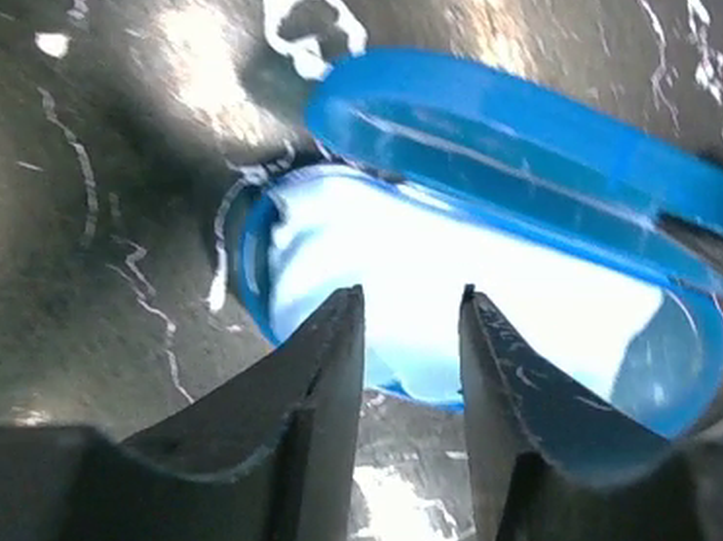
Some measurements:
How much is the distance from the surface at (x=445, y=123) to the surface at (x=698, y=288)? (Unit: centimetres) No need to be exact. About 13 cm, straight-line.
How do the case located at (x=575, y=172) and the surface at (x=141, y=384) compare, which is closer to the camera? I'd say the case located at (x=575, y=172).
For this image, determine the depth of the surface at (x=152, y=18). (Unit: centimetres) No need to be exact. 18 cm.
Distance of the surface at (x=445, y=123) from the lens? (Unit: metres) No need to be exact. Around 0.15 m.
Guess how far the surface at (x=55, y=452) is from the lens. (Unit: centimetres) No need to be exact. The camera is 3 cm from the surface at (x=55, y=452).
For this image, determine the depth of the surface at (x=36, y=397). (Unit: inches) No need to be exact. Roughly 8 in.
